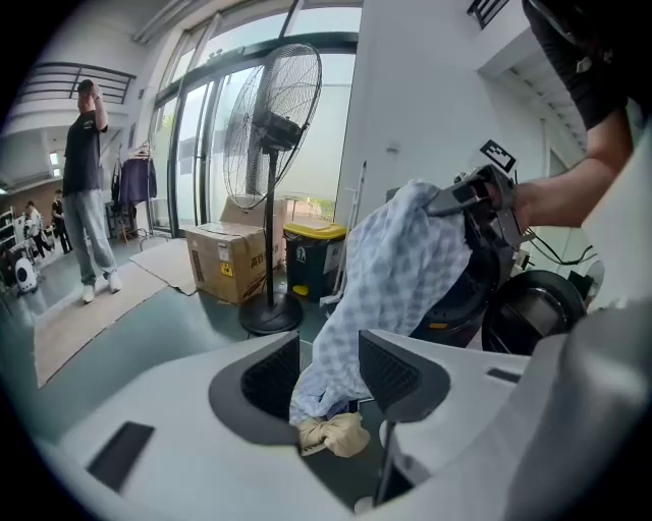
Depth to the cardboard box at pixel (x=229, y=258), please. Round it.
81 cm or so.
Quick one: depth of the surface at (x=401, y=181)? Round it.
About 106 cm from the camera.
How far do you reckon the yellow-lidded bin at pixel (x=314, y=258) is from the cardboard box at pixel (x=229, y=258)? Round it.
Roughly 51 cm in a straight line.
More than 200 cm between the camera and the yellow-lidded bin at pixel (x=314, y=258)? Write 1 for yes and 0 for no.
0
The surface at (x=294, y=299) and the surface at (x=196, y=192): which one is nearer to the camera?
Going with the surface at (x=294, y=299).
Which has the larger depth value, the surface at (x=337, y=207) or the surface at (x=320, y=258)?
The more distant is the surface at (x=337, y=207).
